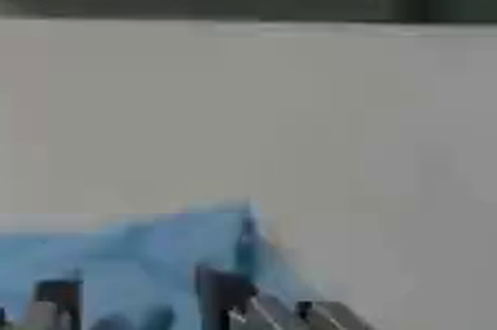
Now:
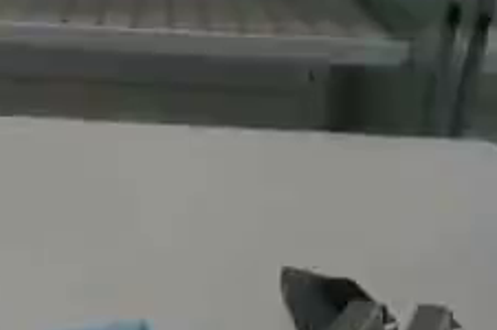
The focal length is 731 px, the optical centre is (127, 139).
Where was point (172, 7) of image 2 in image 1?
out of view
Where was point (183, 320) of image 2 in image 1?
[278, 203]
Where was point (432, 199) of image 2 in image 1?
out of view
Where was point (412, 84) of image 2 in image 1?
out of view
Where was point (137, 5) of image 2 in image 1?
out of view
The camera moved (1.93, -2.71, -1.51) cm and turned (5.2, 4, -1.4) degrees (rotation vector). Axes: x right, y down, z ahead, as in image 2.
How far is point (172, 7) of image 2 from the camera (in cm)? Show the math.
In image 1: out of view, so can't triangulate
Estimated depth ≈ 125.4 cm
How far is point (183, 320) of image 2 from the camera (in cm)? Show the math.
In image 1: (278, 203)
Lens distortion: small
Without the rotation = (278, 203) rotated by (-5.2, -4, 1.4) degrees = (225, 272)
Parallax in y = 272 - 320 = -48 px
Pixels from centre = 272 - 139 = 133 px
Depth = (focal length · move down - pixels from centre · move ahead) / parallax = (731 · (-2.71) - 133 · (-1.51)) / (-48) = (-1981.01 - (-200.83)) / (-48) = -1780.18 / (-48) = 37.1 cm
